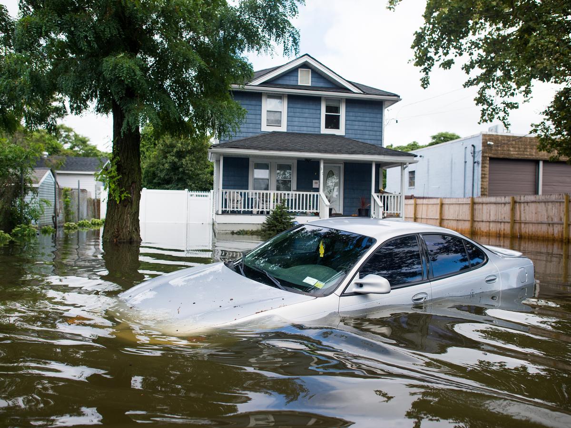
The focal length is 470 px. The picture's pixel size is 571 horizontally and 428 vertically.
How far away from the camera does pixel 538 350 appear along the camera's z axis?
14.0 ft

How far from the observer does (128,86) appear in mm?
10859

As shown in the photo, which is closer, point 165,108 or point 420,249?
point 420,249

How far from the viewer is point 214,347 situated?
144 inches

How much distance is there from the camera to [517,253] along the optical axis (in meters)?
6.41

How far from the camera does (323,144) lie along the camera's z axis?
1975cm

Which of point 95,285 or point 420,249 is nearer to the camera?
point 420,249

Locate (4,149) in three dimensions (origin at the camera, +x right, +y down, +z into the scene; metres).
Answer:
(-8.52, -1.94, 14.30)

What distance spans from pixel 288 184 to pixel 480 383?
58.7 feet

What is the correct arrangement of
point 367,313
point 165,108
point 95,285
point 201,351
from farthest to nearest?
point 165,108, point 95,285, point 367,313, point 201,351

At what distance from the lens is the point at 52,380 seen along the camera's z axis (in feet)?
9.89

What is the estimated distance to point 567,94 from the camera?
52.1 feet

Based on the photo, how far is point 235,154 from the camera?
19.3m

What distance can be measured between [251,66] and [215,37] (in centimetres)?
136

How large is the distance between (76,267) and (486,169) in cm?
2505

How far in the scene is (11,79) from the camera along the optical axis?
33.7ft

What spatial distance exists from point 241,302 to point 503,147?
27.6 meters

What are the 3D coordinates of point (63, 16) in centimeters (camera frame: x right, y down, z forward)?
(-474, -419, 1006)

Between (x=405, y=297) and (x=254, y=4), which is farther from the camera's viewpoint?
(x=254, y=4)

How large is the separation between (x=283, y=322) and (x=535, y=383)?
1.92m

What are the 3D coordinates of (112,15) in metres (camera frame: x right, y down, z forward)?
(-3.74, -4.29, 10.21)

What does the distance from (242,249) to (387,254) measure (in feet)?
27.2

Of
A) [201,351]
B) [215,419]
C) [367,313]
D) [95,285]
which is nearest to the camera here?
[215,419]
